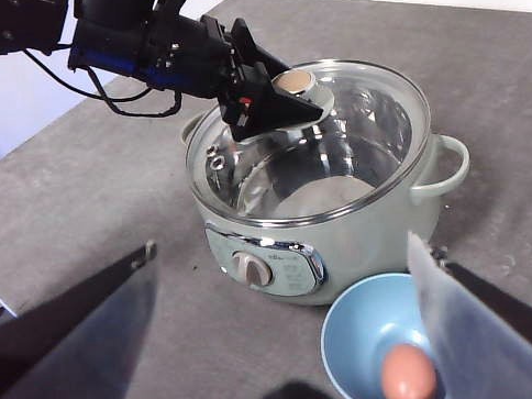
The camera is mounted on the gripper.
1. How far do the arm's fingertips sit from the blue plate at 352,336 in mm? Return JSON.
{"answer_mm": 324}
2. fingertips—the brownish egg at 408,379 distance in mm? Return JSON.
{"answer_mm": 298}
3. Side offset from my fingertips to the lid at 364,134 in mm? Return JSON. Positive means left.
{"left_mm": -82}
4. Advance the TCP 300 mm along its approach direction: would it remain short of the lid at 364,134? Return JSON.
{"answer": true}
